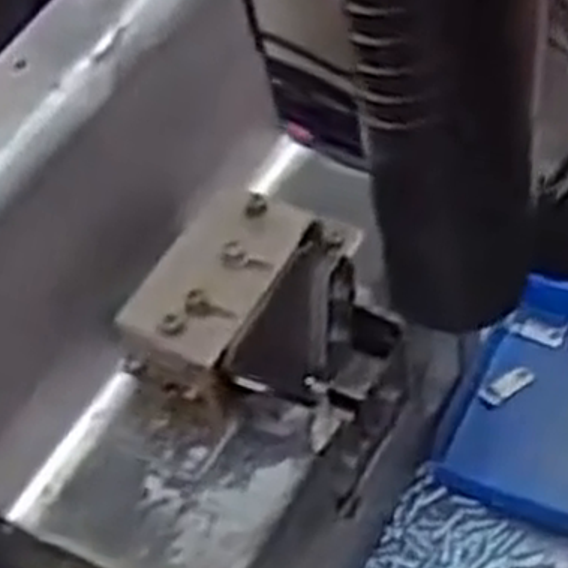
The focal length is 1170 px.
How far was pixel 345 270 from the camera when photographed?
265mm

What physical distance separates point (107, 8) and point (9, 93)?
0.028 meters

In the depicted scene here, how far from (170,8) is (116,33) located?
15mm

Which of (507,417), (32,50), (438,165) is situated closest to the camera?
(438,165)

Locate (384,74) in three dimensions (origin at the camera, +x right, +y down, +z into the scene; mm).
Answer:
(18, -37, 209)

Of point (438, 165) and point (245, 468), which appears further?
point (245, 468)

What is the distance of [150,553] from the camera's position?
247mm

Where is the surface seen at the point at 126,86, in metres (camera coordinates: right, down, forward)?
(-0.032, -0.040, 0.248)

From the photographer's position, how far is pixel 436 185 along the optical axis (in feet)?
0.740

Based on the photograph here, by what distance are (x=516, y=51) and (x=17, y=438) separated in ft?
0.437

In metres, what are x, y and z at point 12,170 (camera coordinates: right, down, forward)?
(-0.051, -0.021, 0.230)

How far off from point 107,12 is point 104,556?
4.45 inches

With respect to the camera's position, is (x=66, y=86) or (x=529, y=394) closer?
(x=66, y=86)

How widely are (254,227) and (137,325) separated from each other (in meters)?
0.034

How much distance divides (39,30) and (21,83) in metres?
0.014

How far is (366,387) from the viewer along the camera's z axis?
0.270 metres

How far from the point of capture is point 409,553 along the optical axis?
316 mm

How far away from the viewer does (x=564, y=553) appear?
311 mm

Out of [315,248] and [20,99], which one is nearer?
[20,99]

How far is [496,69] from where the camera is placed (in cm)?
21.3

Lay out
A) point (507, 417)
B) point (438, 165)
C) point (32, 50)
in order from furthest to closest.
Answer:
point (507, 417)
point (32, 50)
point (438, 165)

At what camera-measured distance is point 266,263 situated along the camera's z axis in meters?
0.257

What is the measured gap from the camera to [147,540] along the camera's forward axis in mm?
249
